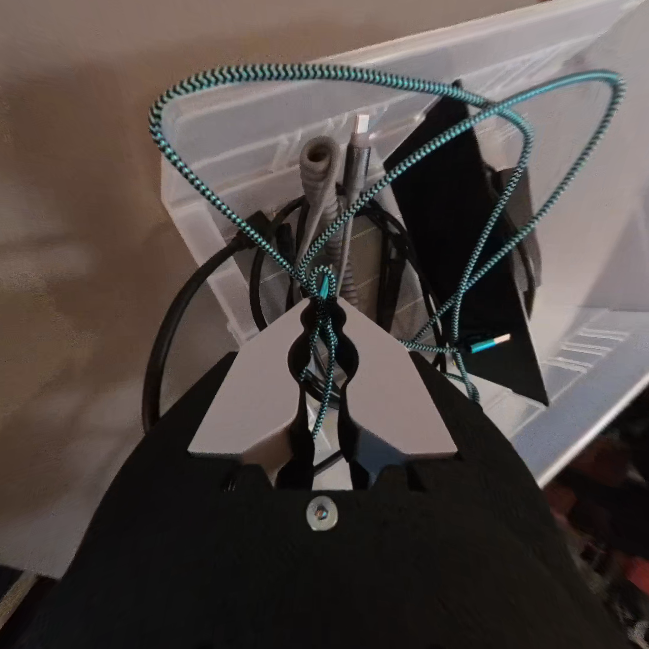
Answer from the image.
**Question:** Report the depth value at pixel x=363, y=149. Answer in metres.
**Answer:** 0.113 metres.

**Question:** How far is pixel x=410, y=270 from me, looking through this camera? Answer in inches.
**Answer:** 8.9 inches.

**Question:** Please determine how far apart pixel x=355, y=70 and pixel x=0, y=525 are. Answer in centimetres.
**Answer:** 28.1 centimetres.

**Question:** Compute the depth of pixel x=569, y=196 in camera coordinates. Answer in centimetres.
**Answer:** 28.4 centimetres.

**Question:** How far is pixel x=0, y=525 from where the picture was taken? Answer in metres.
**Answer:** 0.151 metres.

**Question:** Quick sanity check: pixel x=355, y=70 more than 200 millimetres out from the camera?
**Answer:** Nope.

